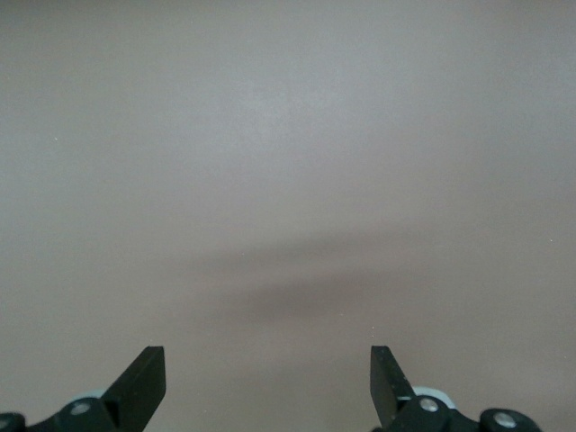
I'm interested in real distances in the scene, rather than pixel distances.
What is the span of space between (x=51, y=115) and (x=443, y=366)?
787mm

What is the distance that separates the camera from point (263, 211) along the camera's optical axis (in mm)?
577

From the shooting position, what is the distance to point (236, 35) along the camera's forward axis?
1.739 feet

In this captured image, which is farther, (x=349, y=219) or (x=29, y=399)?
(x=29, y=399)

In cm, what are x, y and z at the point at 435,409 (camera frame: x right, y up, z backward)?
(4.2, -5.5, -10.0)

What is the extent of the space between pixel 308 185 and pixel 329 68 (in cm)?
18.4

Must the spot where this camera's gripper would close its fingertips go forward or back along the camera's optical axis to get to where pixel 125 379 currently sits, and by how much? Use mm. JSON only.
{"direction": "back", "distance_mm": 44}

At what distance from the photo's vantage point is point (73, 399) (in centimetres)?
63.1

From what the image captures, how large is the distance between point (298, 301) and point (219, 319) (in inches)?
5.57

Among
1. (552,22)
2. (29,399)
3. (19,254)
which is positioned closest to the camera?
(552,22)

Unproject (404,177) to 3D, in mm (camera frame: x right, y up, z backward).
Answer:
(186, 69, -569)

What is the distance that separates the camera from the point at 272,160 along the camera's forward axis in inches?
22.17

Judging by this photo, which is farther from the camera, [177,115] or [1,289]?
[1,289]

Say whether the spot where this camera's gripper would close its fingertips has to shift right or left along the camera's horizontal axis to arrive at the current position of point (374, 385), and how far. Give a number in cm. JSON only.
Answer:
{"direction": "right", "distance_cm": 4.6}

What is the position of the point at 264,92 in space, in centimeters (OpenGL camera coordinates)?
(-4.2, 20.0, -54.5)

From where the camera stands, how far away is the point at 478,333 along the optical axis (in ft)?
2.015

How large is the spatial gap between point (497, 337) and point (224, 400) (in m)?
0.503

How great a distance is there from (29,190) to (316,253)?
0.485m

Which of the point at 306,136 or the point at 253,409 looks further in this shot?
the point at 253,409

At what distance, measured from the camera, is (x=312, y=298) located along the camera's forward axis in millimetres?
602

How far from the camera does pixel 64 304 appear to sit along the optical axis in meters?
0.601

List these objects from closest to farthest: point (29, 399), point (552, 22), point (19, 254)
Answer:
point (552, 22) < point (19, 254) < point (29, 399)

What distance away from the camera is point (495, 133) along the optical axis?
557 millimetres

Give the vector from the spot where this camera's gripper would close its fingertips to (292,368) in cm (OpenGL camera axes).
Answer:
(1.3, -20.4, -45.9)

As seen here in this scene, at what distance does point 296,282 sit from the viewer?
1.960 feet

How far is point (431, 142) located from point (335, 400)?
48.4 centimetres

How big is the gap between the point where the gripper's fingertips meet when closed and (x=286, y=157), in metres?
0.430
